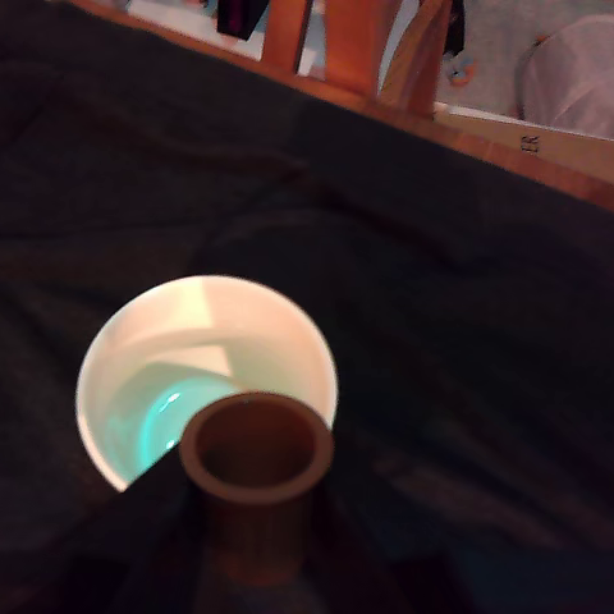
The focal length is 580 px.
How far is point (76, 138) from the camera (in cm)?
35.1
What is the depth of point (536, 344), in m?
0.290
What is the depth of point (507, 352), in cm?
28.7
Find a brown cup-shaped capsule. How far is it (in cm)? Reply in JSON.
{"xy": [257, 448], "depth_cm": 11.0}
